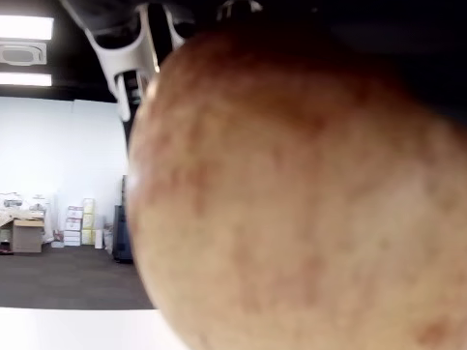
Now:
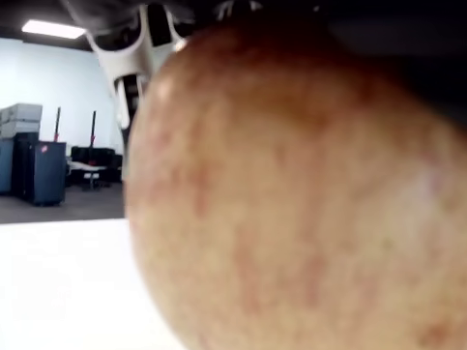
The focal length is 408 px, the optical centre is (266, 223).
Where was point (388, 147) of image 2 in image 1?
moved
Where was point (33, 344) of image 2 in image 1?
out of view
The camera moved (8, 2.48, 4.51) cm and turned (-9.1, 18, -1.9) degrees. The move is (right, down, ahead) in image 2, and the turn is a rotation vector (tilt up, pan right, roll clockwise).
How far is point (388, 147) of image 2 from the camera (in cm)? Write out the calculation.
Same point in image 1: it moved, so can't triangulate
Estimated depth: about 6.0 cm
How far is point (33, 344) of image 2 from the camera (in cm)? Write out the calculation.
Same point in image 1: out of view, so can't triangulate
Estimated depth: about 22.3 cm
